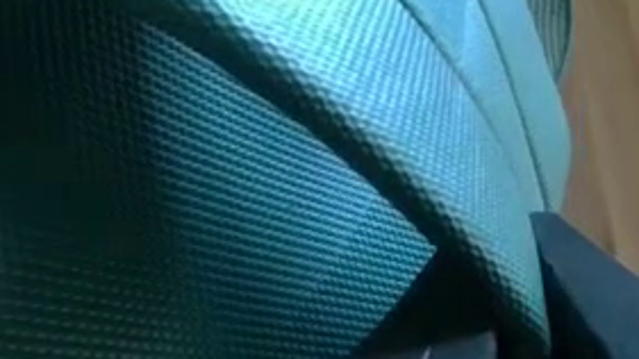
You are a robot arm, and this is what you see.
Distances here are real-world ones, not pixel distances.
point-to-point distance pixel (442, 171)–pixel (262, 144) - 5.3 centimetres
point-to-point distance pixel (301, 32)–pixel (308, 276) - 6.5 centimetres
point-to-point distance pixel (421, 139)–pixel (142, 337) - 6.5 centimetres
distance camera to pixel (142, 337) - 12.1 centimetres
